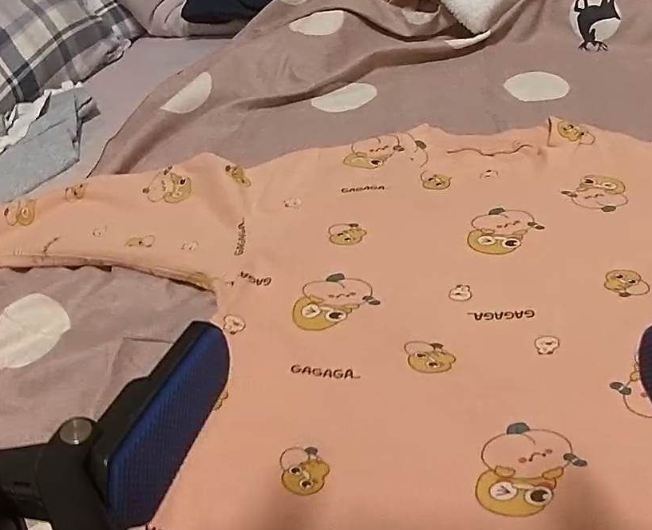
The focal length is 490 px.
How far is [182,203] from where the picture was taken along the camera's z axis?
1.213 feet

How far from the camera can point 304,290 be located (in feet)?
0.909

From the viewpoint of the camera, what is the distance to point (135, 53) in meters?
0.707

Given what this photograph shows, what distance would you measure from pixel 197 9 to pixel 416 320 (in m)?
0.619

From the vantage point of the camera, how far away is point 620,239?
0.255 meters

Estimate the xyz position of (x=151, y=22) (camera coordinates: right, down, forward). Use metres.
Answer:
(-0.319, -0.387, 0.723)

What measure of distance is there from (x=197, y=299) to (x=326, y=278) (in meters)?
0.083

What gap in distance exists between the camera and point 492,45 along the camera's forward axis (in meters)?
0.493

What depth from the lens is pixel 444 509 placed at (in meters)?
0.175

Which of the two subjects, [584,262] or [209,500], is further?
[584,262]

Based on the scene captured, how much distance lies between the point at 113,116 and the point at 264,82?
0.691ft

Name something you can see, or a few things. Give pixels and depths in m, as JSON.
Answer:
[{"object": "spotted blanket", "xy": [638, 49], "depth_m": 0.434}]

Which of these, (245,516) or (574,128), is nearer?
(245,516)

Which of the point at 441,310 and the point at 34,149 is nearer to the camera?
the point at 441,310

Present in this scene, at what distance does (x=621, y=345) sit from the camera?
0.669 feet

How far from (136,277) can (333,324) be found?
0.151 meters

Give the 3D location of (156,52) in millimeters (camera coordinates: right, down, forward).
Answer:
(-282, -315, 687)

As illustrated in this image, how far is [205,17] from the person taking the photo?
25.67 inches
